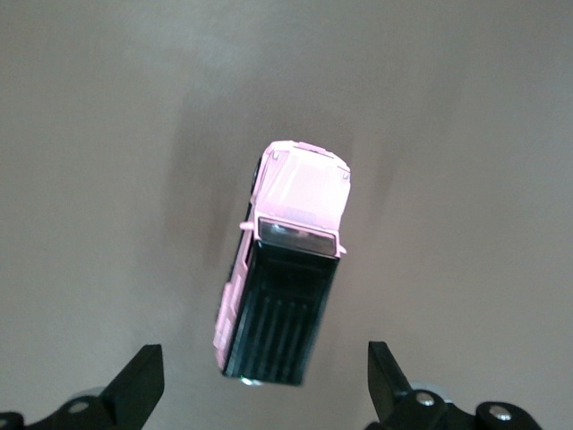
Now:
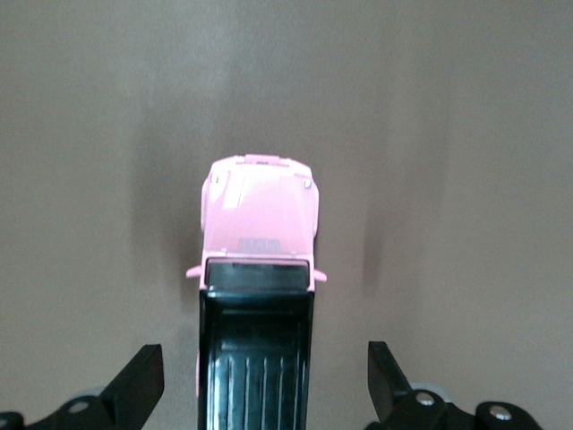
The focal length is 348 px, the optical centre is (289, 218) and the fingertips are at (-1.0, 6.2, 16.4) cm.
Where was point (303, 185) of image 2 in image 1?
[342, 176]
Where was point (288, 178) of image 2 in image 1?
[332, 168]
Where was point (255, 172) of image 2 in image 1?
[308, 157]
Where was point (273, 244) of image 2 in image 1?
[311, 216]
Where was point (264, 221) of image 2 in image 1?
[307, 198]
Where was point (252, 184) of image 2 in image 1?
[303, 166]
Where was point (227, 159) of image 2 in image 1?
[285, 142]
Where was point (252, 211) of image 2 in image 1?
[300, 188]
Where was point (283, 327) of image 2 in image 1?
[311, 280]
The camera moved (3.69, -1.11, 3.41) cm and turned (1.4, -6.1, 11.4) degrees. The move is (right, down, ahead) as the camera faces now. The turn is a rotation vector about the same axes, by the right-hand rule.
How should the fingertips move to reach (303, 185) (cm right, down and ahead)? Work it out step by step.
In image 1: (342, 176)
Lens distortion: small
With the camera's turn undone = (342, 176) rotated by (-1.4, 6.1, -11.4) degrees = (371, 170)
Disparity in x = 371 - 303 = 68 px
Pixels from centre = 371 - 289 = 82 px
Depth = (focal length * move right - pixels from centre * move ahead) / disparity = (348 * 3.69 - 82 * 3.41) / 68 = (1284.12 - 279.62) / 68 = 1004.5 / 68 = 14.8 cm
Right of the camera = (x - centre x) * depth / focal length = (303 - 289) * 14.8 / 348 = 0.6 cm
Down from the camera = (y - centre y) * depth / focal length = (185 - 218) * 14.8 / 348 = -1.4 cm
Offset = (right, down, depth) - fingertips = (0.6, -1.4, 14.8) - (-1.0, 6.2, 16.4) = (1.6, -7.6, -1.6) cm
Would closing now pinch that exact spot? no
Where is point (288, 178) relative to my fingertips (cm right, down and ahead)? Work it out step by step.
In image 1: (332, 168)
Lens distortion: small
With the camera's turn undone = (332, 168) rotated by (-1.4, 6.1, -11.4) degrees = (360, 164)
Disparity in x = 360 - 288 = 72 px
Pixels from centre = 360 - 289 = 71 px
Depth = (focal length * move right - pixels from centre * move ahead) / disparity = (348 * 3.69 - 71 * 3.41) / 72 = (1284.12 - 242.11) / 72 = 1042.01 / 72 = 14.5 cm
Right of the camera = (x - centre x) * depth / focal length = (288 - 289) * 14.5 / 348 = 0.0 cm
Down from the camera = (y - centre y) * depth / focal length = (178 - 218) * 14.5 / 348 = -1.7 cm
Offset = (right, down, depth) - fingertips = (0.0, -1.7, 14.5) - (-1.0, 6.2, 16.4) = (1.0, -7.9, -1.9) cm
Would closing now pinch that exact spot? no
